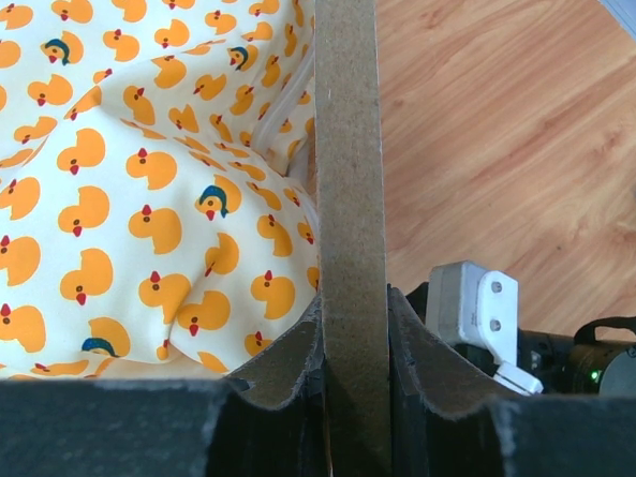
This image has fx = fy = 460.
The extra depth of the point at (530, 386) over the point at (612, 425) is 18.7 cm.
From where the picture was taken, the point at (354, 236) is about 9.8 cm away.
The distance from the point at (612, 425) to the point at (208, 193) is 25.3 cm.
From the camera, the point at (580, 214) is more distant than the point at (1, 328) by 18.2 cm.
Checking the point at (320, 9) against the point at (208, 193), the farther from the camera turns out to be the point at (208, 193).
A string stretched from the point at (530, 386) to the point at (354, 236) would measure 17.1 cm.
